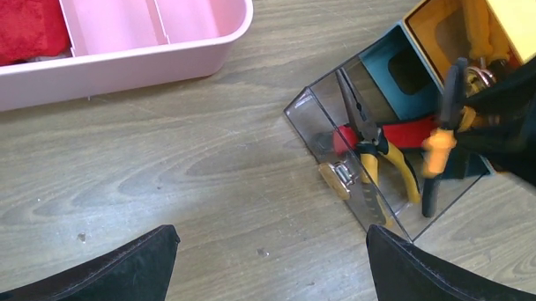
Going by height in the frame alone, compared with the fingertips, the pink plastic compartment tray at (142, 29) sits higher.
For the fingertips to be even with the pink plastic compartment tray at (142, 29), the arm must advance 22.1 centimetres.
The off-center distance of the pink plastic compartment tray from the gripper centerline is 11.9 centimetres left.
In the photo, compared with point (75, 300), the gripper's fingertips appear higher.
